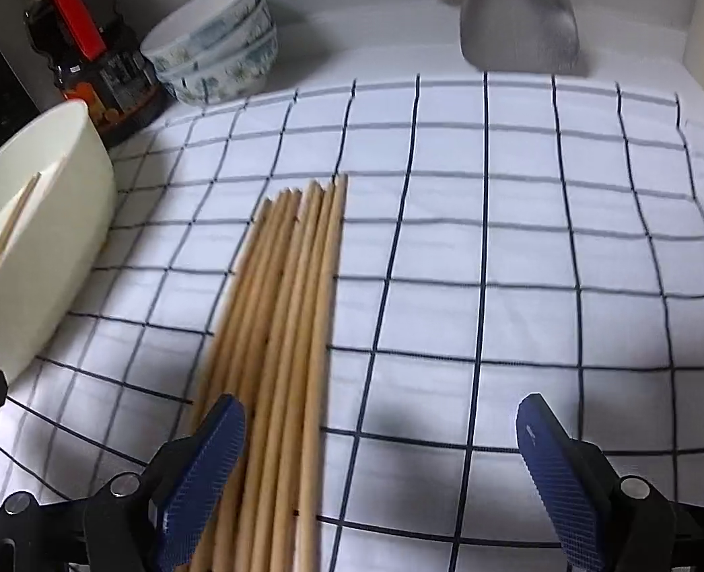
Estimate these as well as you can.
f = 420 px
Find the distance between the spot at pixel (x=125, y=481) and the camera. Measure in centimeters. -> 7.1 centimeters, roughly.
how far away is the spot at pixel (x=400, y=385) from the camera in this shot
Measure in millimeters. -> Maybe 177 millimeters.
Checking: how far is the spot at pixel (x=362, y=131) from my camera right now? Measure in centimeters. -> Roughly 26.6 centimeters.
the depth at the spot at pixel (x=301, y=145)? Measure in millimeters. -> Roughly 277 millimeters from the viewpoint.
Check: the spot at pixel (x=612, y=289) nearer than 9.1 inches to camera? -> Yes.
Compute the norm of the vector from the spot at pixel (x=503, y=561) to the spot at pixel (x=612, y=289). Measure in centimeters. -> Close to 13.5 centimeters.
